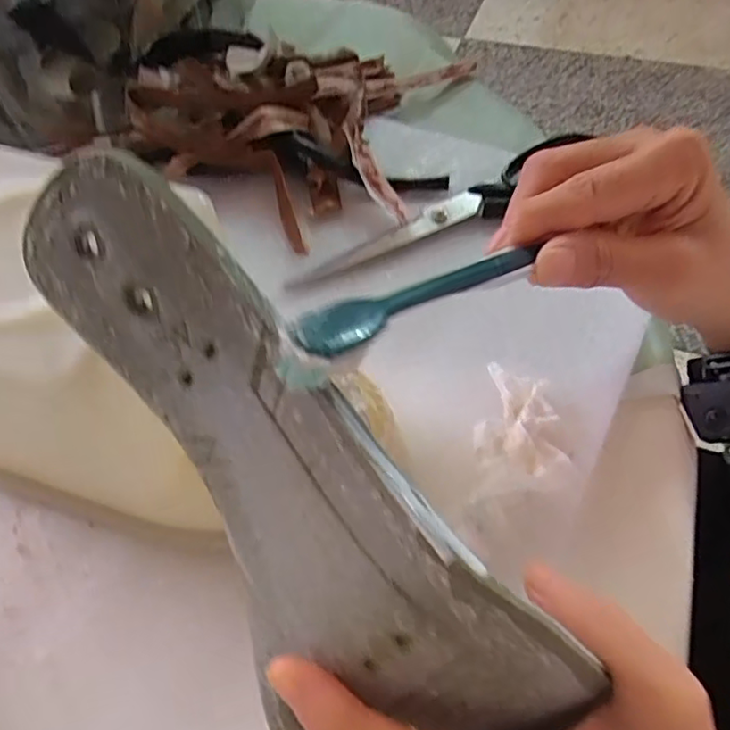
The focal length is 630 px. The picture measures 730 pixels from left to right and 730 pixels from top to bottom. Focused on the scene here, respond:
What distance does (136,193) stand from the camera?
177 mm

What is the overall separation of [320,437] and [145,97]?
344 mm

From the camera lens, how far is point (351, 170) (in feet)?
1.305

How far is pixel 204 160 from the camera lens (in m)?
0.407

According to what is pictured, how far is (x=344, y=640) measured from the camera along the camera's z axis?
0.148 m

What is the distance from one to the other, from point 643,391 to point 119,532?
0.849 feet

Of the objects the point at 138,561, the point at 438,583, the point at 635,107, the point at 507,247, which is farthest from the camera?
the point at 635,107

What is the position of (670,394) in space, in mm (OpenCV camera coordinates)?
(153, 15, 306)

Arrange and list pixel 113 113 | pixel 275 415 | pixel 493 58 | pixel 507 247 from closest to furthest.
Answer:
pixel 275 415
pixel 507 247
pixel 113 113
pixel 493 58

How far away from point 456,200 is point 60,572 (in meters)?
0.288

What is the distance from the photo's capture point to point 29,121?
425 millimetres

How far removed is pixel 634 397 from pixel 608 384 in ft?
0.055

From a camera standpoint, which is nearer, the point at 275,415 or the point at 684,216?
the point at 275,415

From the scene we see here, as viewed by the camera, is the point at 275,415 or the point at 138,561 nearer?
the point at 275,415

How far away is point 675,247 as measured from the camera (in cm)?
21.9

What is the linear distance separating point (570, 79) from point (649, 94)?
0.205 m

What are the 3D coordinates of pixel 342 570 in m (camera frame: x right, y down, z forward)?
(-0.005, 0.050, 0.148)

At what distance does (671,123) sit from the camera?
1.550m

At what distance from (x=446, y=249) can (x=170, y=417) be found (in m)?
0.229

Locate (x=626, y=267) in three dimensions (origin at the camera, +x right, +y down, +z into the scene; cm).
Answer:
(9.3, -3.4, 22.0)

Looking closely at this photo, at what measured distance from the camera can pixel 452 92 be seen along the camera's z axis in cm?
47.9

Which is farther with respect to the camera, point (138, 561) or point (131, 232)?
point (138, 561)

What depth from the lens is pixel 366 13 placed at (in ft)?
1.826
